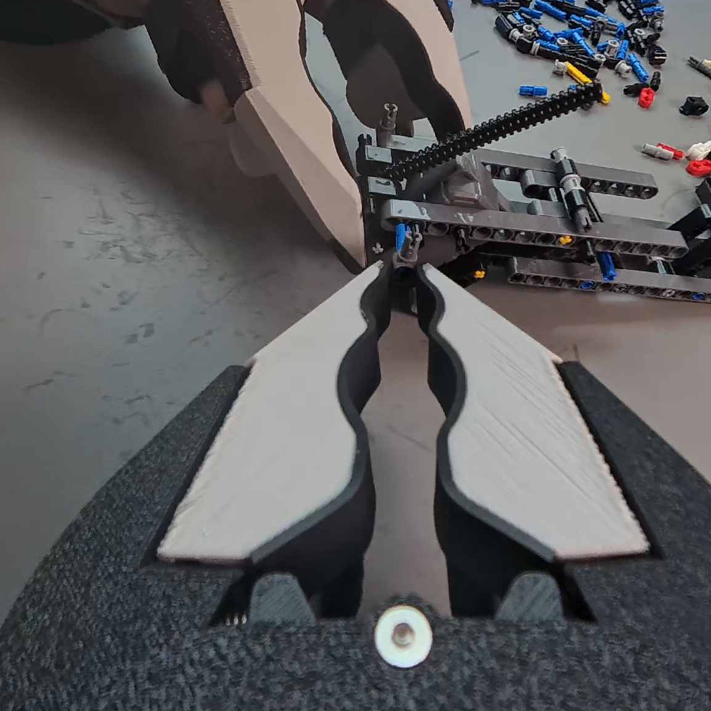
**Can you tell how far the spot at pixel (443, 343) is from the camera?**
I'd say 0.100 m.

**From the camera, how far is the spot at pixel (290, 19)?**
Close to 0.147 m.

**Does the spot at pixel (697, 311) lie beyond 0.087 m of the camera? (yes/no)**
Yes.

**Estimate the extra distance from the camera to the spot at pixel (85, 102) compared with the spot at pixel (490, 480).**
It's 0.178 m deeper.

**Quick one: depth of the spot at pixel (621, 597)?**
Looks like 0.058 m.

